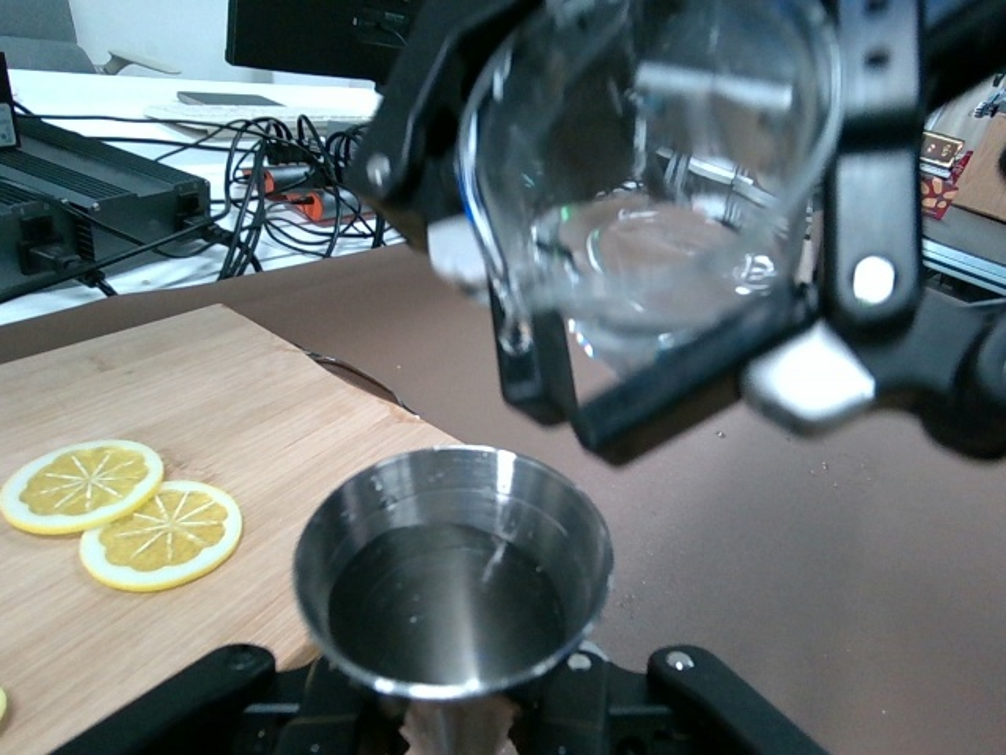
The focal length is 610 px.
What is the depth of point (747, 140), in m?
0.117
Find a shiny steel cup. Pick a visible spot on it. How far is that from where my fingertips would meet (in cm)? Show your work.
Where the fingertips would meet: at (470, 614), depth ≈ 16.4 cm
Shiny steel cup: at (451, 573), depth ≈ 12.0 cm
Forward = object depth − fingertip depth = 12.0 − 16.4 = -4.4 cm
Right of the fingertips ≈ -0.1 cm
Down from the fingertips ≈ -2.5 cm
Distance = √(forward² + right² + down²) = √((-4.4)² + (-0.1)² + (-2.5)²) = 5.1 cm
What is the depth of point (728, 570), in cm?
34.7
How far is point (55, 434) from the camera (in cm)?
29.0
